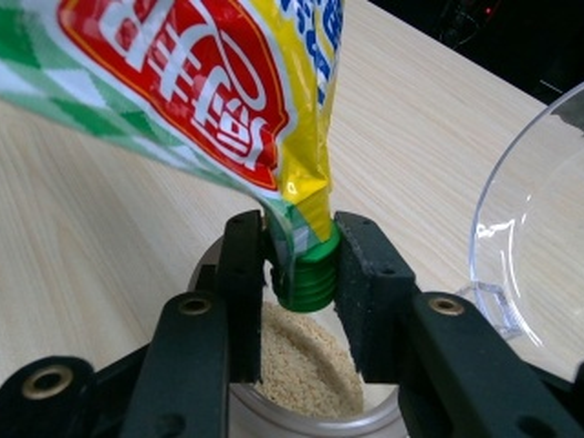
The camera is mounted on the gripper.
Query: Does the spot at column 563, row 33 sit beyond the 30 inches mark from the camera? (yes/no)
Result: Yes
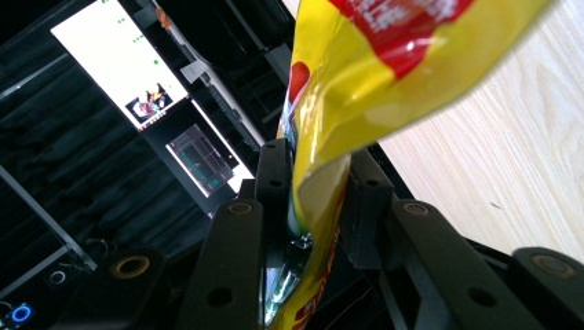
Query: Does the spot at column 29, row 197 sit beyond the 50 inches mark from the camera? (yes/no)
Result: Yes
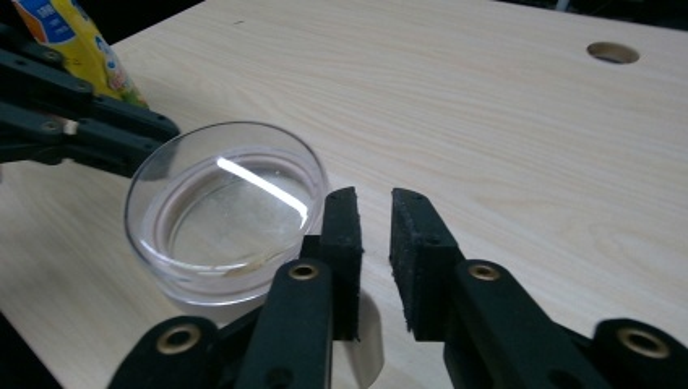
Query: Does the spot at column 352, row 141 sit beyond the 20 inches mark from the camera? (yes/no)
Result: No
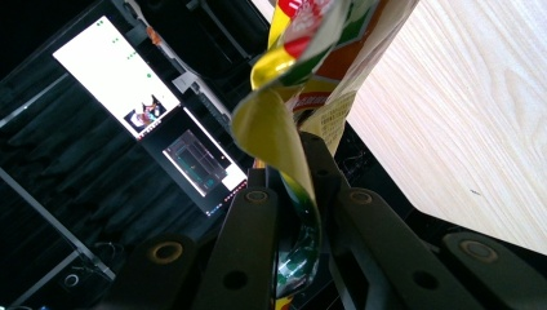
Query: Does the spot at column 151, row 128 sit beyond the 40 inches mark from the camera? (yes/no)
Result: Yes
